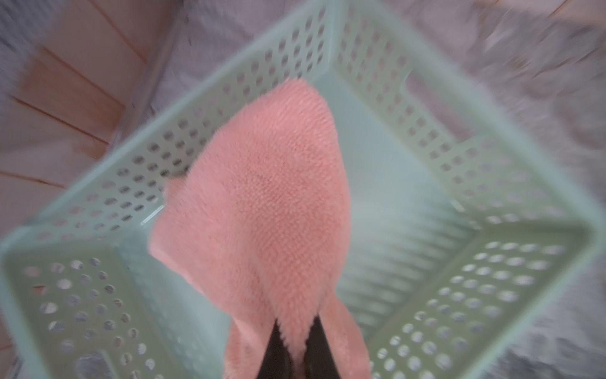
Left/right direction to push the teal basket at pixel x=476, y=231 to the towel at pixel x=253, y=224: left.
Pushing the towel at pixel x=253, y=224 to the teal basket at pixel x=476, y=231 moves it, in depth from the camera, farther
